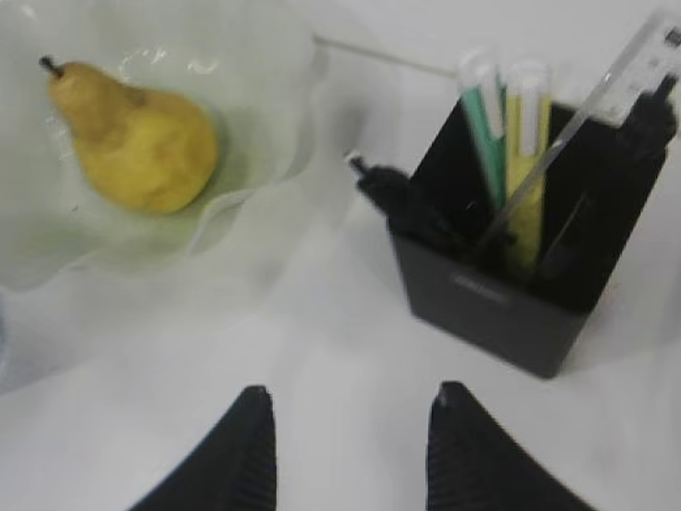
| remaining stroke from fingertips to the pen holder @ x=529, y=325 | 10 cm |
| TCP lateral offset to the pen holder @ x=529, y=325 | right 7 cm |
